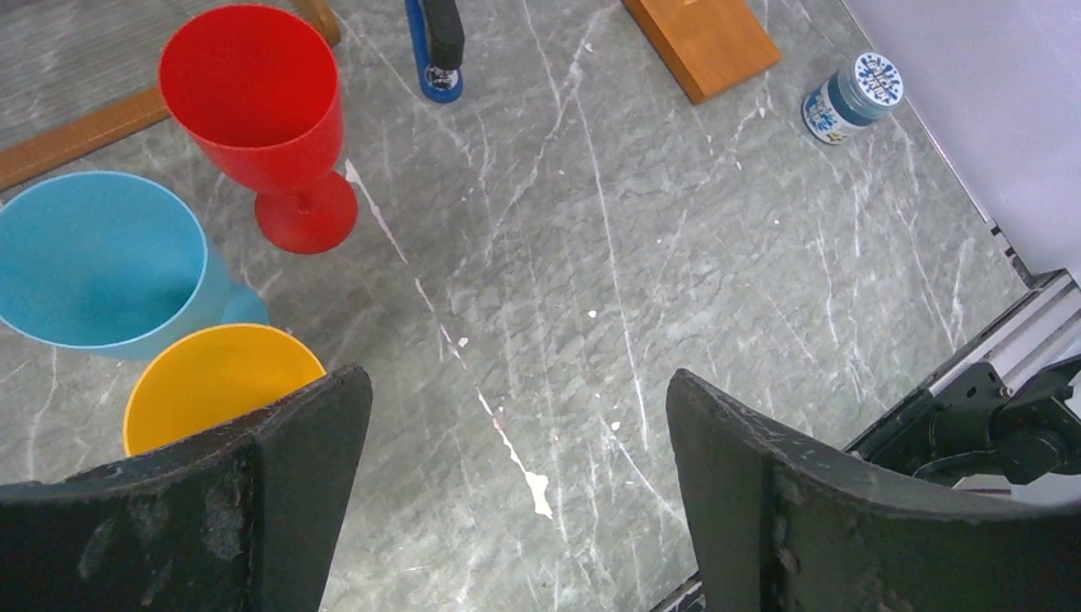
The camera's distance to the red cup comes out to 321 millimeters.
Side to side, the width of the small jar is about 60 millimeters.
